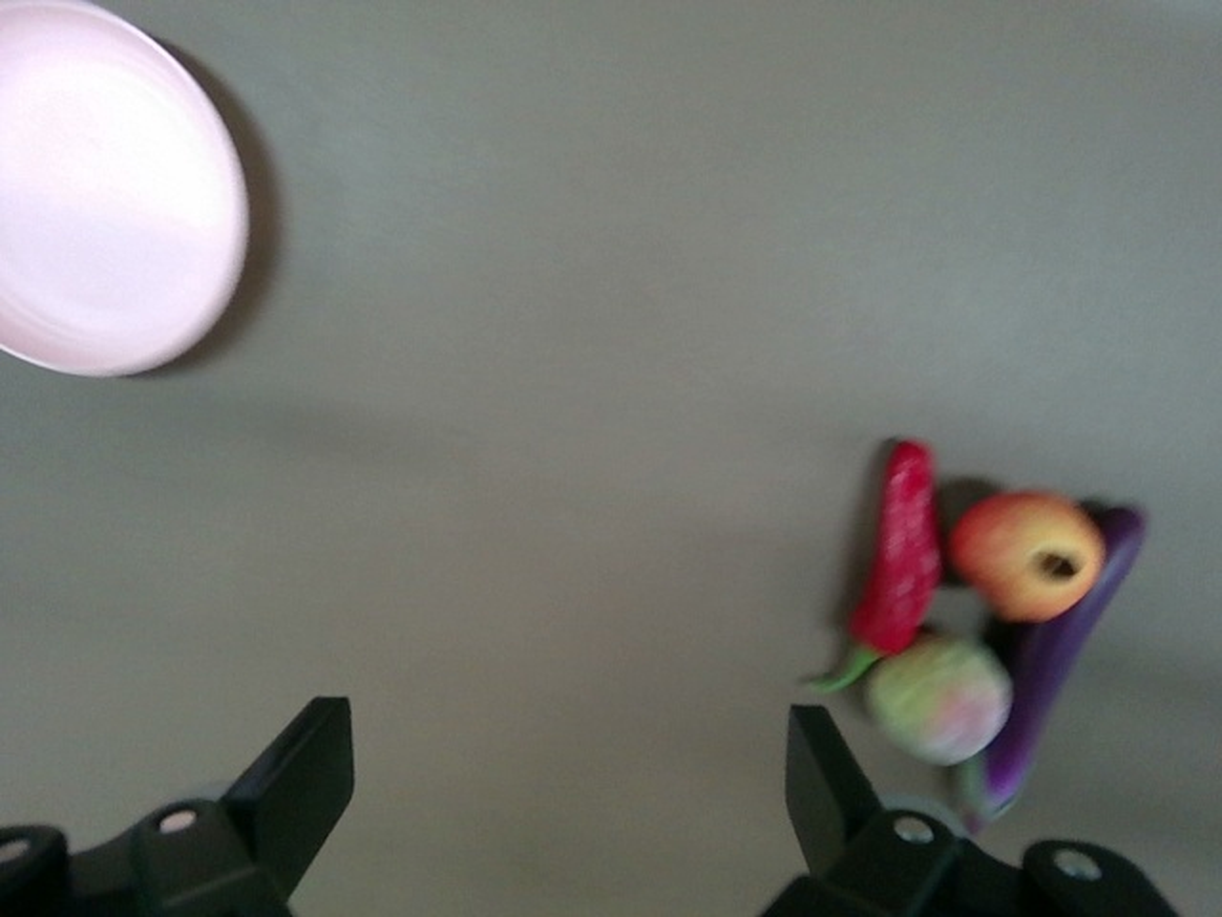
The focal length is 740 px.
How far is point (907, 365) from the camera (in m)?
0.454
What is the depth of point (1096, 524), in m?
0.468
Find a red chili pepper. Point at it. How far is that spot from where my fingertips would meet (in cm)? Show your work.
Where the fingertips would meet: at (570, 746), depth ~ 16.4 cm
Red chili pepper: at (905, 574), depth ~ 44.6 cm
Forward = object depth - fingertip depth = 44.6 - 16.4 = 28.2 cm
Right of the fingertips ~ 18.5 cm
Down from the fingertips ~ 0.3 cm
Straight-line distance = sqrt(forward**2 + right**2 + down**2) = sqrt(28.2**2 + 18.5**2 + 0.3**2) = 33.7 cm
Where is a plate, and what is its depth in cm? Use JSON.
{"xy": [125, 218], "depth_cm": 42.7}
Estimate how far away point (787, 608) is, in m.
0.490
